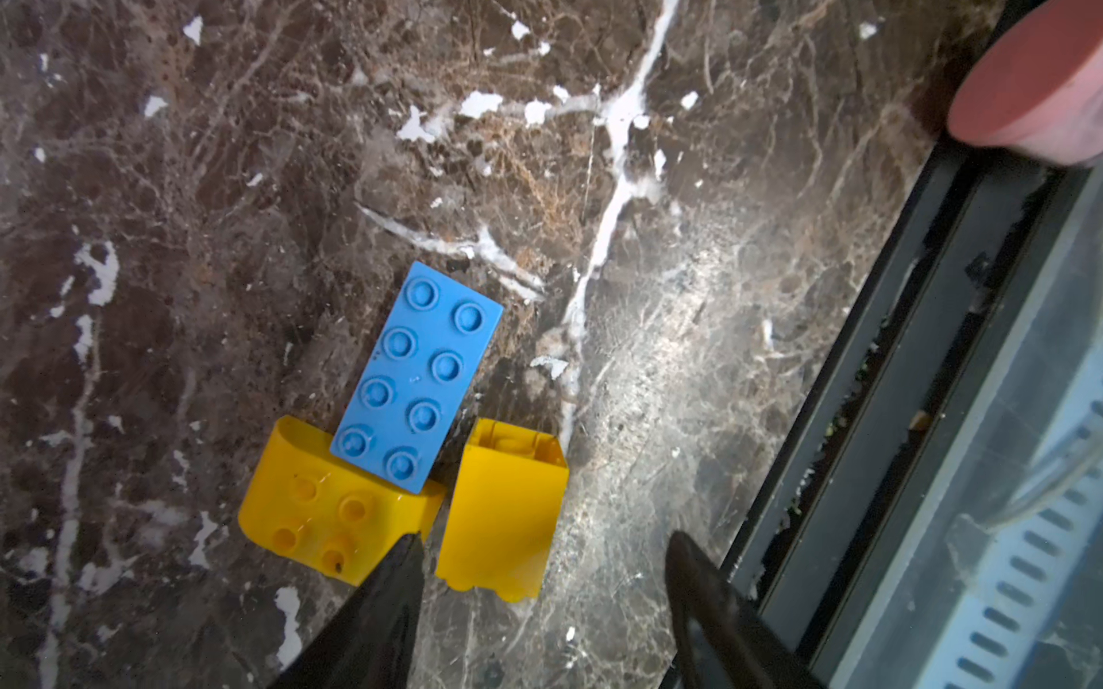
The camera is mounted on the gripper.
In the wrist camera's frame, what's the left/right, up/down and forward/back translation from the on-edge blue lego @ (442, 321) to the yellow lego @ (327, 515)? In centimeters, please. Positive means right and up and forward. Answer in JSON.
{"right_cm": -3.6, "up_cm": -5.8, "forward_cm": 0.0}

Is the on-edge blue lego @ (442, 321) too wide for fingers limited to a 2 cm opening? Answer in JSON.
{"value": true}

